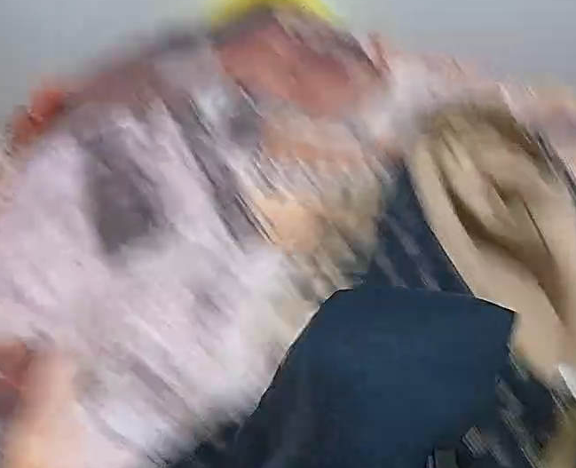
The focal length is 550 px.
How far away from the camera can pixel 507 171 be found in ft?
1.219

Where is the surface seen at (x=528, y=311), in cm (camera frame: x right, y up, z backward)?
(13.2, -4.1, -27.8)

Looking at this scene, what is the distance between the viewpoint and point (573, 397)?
0.243 meters

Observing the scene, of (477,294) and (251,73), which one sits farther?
(251,73)

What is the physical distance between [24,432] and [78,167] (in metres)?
0.255

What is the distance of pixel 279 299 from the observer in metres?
0.323

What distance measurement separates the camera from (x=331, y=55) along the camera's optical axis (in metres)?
0.582

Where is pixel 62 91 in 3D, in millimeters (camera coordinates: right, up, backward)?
(-252, 162, -552)

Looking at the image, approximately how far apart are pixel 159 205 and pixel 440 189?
8.82 inches

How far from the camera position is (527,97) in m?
0.577

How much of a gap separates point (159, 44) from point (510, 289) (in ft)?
1.575

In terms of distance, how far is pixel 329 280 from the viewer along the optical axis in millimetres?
329

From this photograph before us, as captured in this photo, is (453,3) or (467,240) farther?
(453,3)

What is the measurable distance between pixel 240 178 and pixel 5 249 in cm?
21.1

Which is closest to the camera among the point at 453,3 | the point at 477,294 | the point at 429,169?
the point at 477,294

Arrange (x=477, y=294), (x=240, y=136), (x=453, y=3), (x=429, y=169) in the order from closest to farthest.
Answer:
(x=477, y=294), (x=429, y=169), (x=240, y=136), (x=453, y=3)

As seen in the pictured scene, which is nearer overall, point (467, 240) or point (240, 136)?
point (467, 240)

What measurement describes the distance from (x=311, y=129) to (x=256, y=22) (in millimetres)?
190

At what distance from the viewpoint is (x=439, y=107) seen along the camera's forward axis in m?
0.427

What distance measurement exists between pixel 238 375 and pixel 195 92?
33.2cm

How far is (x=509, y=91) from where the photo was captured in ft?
1.914

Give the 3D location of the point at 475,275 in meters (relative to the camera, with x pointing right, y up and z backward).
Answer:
(0.106, -0.023, -0.298)

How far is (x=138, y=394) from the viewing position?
30.5 centimetres
